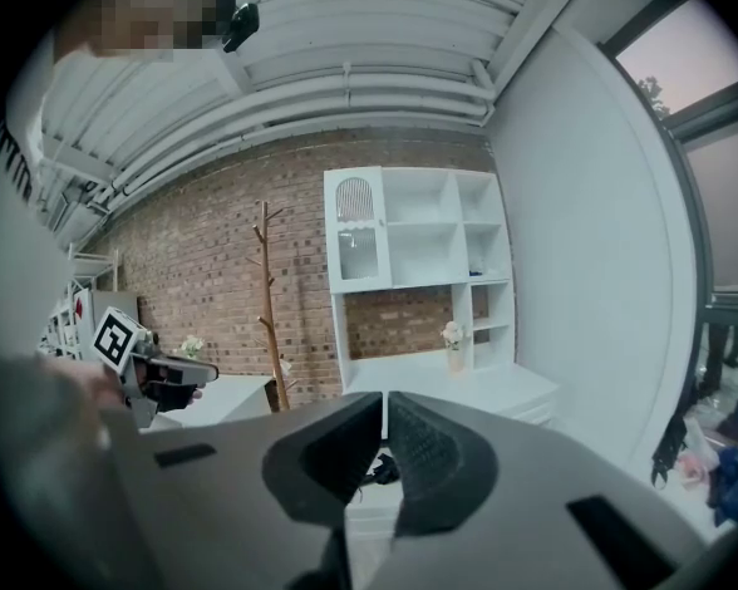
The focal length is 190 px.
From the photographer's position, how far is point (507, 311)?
3.075ft

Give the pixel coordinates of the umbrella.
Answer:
(380, 471)

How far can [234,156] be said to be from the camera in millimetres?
1240

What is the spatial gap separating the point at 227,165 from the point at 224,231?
0.609m

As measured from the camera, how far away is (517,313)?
123.2 cm

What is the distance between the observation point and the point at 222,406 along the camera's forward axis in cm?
79.8

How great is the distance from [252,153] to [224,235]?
70.4cm

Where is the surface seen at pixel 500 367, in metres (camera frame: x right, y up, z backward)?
(0.749, -0.416, -0.907)

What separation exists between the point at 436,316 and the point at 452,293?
201 millimetres

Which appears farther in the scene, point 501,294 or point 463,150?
point 463,150

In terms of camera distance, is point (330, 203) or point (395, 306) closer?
point (330, 203)

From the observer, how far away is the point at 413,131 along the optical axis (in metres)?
1.219

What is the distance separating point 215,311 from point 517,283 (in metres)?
2.314

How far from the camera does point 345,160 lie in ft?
4.011

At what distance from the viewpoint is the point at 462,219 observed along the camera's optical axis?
2.989 feet

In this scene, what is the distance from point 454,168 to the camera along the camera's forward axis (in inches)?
47.66

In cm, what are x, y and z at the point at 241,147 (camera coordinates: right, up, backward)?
(-109.0, 123.4, -123.0)

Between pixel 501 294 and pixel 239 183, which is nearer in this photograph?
pixel 501 294
